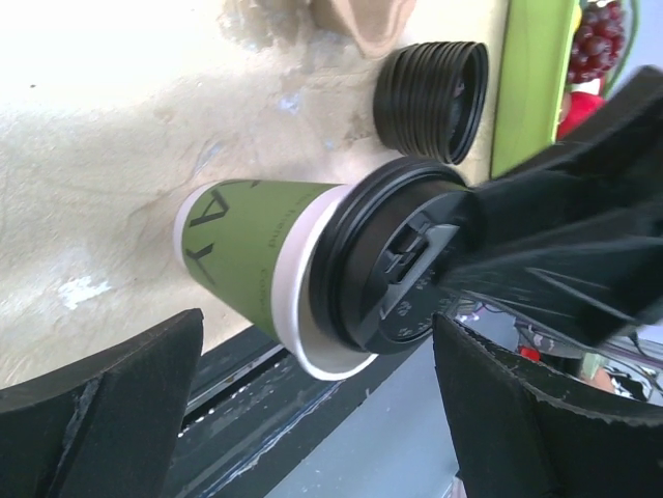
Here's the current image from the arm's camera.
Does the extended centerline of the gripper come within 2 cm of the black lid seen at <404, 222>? Nope
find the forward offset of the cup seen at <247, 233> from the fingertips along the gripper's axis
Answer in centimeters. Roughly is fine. 4 cm
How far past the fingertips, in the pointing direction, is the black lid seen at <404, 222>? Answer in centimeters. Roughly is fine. 2 cm
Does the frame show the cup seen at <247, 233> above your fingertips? Yep
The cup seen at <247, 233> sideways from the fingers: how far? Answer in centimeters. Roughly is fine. 3 cm left
